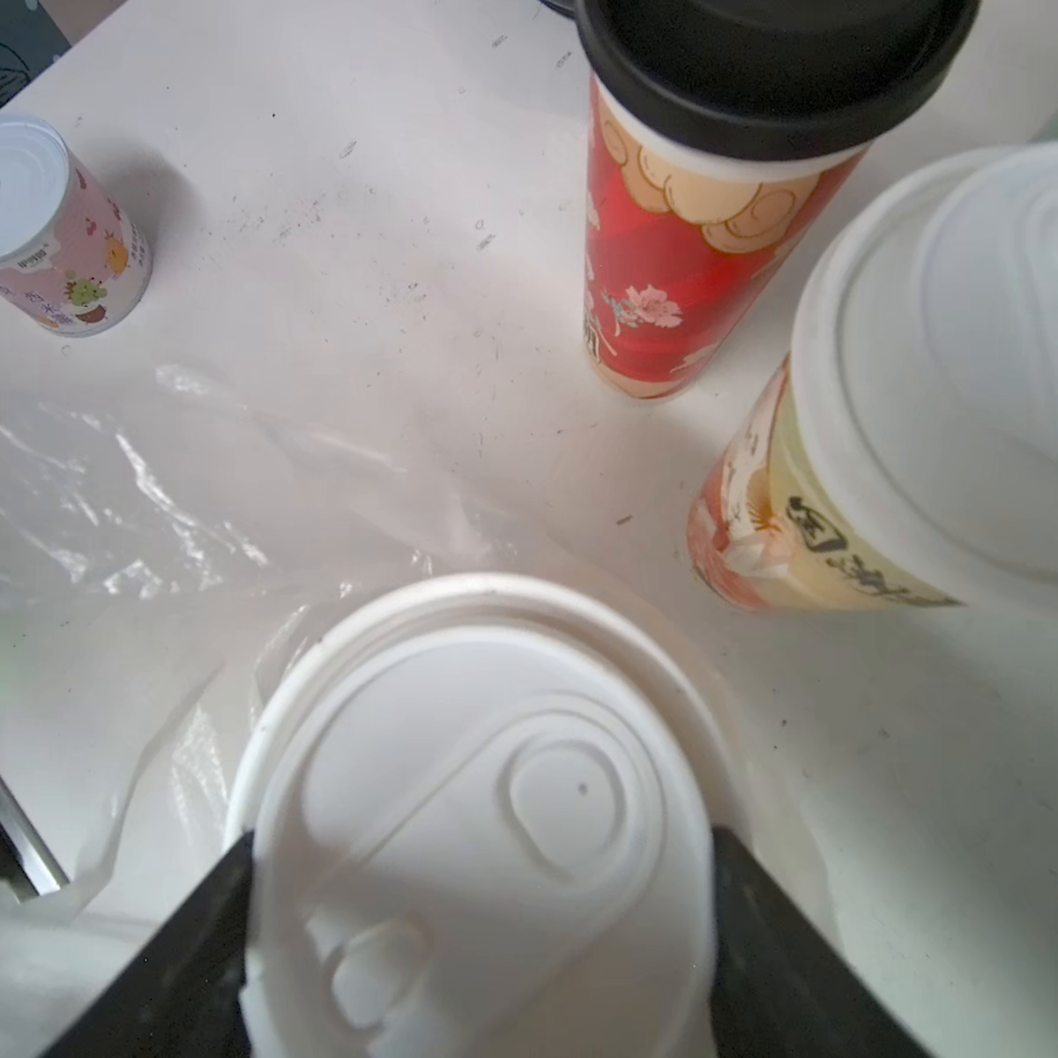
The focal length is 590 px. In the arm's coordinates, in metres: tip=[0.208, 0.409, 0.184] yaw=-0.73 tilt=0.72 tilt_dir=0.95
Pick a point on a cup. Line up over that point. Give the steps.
Cup: at (1046, 416)
Where the gripper would land: (489, 861)
Gap right in the picture ≈ 0.093 m
Gap up in the picture ≈ 0.066 m
Picture right, in the arm's axes = (cos(yaw), sin(yaw)) = (cos(-0.73), sin(-0.73)) = (0.745, -0.667)
Picture up, in the arm's axes = (-sin(yaw), cos(yaw)) = (0.667, 0.745)
Move = gap right × picture right + gap up × picture up = 0.093 × (0.745, -0.667) + 0.066 × (0.667, 0.745) = (0.113, -0.013) m
Target = tip + move = (0.208, 0.409) + (0.113, -0.013) = (0.321, 0.396) m
Length of the move = √(0.113² + (-0.013)²) = 0.114 m
Already lined up (within 0.02 m)? 0.114 ≥ 0.02, so no
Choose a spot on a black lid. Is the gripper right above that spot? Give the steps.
Black lid: at (751, 78)
Where the gripper would land: (489, 861)
Gap right in the picture ≈ 0.055 m
Gap up in the picture ≈ 0.140 m
Picture right, in the arm's axes = (cos(yaw), sin(yaw)) = (cos(-0.73), sin(-0.73)) = (0.745, -0.667)
Picture up, in the arm's axes = (-sin(yaw), cos(yaw)) = (0.667, 0.745)
Move = gap right × picture right + gap up × picture up = 0.055 × (0.745, -0.667) + 0.140 × (0.667, 0.745) = (0.134, 0.068) m
Target = tip + move = (0.208, 0.409) + (0.134, 0.068) = (0.342, 0.477) m
Length of the move = √(0.134² + 0.068²) = 0.150 m
Lined up (within 0.02 m)? 0.150 ≥ 0.02, so no
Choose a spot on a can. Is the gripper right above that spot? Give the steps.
Can: at (17, 211)
Where the gripper would land: (489, 861)
Gap right in the picture ≈ -0.227 m
Gap up in the picture ≈ 0.219 m
Picture right, in the arm's axes = (cos(yaw), sin(yaw)) = (cos(-0.73), sin(-0.73)) = (0.745, -0.667)
Picture up, in the arm's axes = (-sin(yaw), cos(yaw)) = (0.667, 0.745)
Move = gap right × picture right + gap up × picture up = -0.227 × (0.745, -0.667) + 0.219 × (0.667, 0.745) = (-0.023, 0.315) m
Target = tip + move = (0.208, 0.409) + (-0.023, 0.315) = (0.185, 0.724) m
Length of the move = √((-0.023)² + 0.315²) = 0.316 m
Lined up (within 0.02 m)? 0.316 ≥ 0.02, so no
